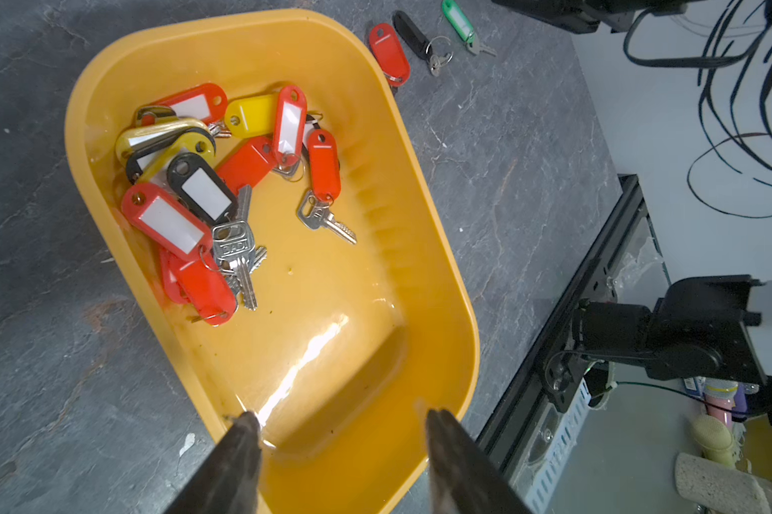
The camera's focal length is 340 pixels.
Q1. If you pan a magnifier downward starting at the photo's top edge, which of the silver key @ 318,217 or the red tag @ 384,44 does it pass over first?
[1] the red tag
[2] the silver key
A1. 1

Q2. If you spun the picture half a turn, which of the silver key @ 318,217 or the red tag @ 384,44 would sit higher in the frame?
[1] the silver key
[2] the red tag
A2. 1

